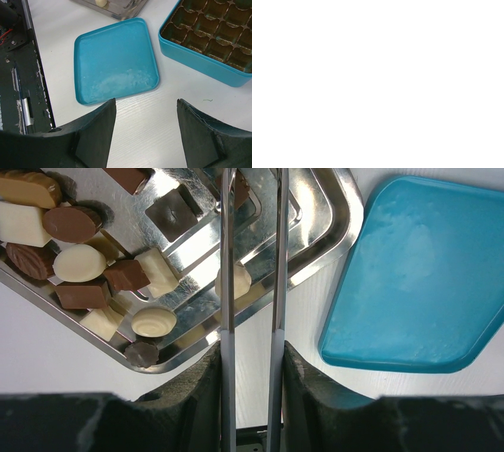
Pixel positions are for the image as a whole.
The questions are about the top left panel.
the teal box at (210, 66) lateral displacement from the fingertips: 0.111 m right
the teal box at (210, 66) ahead of fingertips along the gripper's axis: 0.110 m
